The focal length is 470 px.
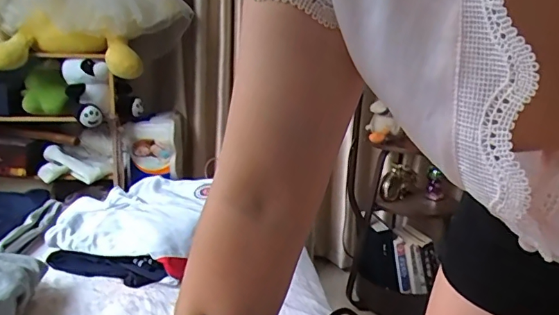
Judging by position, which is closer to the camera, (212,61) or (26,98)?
(26,98)

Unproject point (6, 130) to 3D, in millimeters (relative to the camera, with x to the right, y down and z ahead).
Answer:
(-771, -77, 1321)

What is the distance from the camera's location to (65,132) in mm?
1433

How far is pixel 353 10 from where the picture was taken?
0.792 ft

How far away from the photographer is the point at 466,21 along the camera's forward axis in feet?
0.681

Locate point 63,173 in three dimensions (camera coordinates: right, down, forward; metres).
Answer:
(-0.659, 0.050, 1.427)

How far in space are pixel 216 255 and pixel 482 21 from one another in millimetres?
208

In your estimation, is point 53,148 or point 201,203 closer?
point 201,203

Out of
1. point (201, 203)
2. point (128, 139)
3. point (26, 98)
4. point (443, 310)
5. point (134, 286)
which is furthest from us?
point (128, 139)

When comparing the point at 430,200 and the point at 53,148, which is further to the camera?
the point at 430,200

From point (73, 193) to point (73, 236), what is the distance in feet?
2.274

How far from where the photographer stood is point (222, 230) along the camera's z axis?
1.015 feet

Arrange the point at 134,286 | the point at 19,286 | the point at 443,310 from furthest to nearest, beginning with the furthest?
the point at 134,286 > the point at 19,286 > the point at 443,310

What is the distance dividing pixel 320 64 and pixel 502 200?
122mm

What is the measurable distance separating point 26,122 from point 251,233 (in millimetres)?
1295

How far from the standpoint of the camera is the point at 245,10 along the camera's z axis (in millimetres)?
1497

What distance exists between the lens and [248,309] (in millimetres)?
307

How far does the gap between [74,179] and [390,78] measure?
1400 millimetres

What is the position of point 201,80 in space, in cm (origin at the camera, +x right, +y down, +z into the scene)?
(-26.7, -26.2, 159.9)

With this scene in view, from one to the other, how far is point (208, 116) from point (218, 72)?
0.504 ft

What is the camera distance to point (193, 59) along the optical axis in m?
1.577

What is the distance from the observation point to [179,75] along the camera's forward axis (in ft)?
5.203

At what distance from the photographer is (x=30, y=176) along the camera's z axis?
54.63 inches
